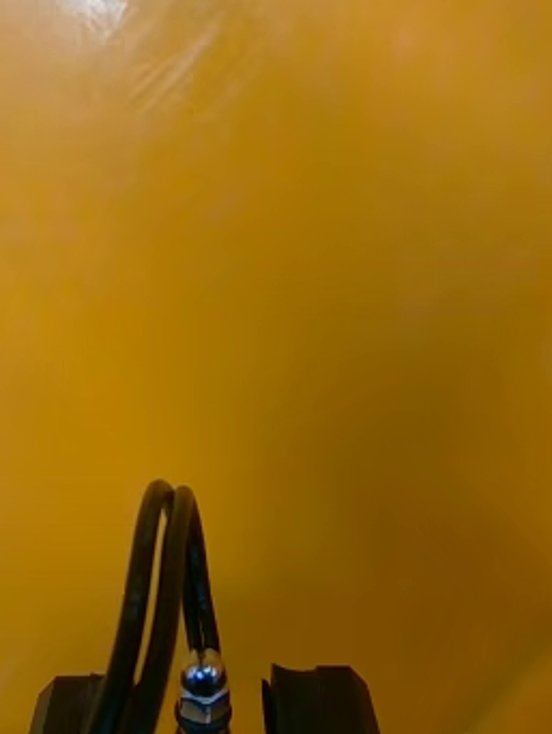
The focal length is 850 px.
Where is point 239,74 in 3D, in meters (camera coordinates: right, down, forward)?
(-0.005, -0.040, 0.113)

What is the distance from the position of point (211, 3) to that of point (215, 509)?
0.08 meters

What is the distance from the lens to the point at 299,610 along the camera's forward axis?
0.483 feet

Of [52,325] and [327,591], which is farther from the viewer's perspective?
[327,591]

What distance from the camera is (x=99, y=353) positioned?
126 millimetres

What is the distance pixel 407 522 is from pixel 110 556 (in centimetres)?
4.9

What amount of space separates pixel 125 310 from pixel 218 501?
3.5 cm

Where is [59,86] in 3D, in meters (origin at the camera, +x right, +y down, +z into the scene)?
(-0.029, -0.038, 0.110)

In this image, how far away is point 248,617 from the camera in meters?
0.15

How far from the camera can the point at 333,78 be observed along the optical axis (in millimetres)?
114

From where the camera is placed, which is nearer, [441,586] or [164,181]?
[164,181]

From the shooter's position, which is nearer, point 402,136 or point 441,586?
point 402,136

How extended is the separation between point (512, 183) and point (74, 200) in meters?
0.06

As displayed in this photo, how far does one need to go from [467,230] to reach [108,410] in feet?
0.20

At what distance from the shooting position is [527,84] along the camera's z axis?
0.387 feet

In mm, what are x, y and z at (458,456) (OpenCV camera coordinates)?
(29, 14, 139)

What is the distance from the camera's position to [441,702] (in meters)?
0.16

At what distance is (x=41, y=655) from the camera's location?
14.5 centimetres

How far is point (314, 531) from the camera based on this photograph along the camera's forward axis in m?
0.14

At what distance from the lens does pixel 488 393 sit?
0.14 m

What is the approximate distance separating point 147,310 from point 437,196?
0.149 feet
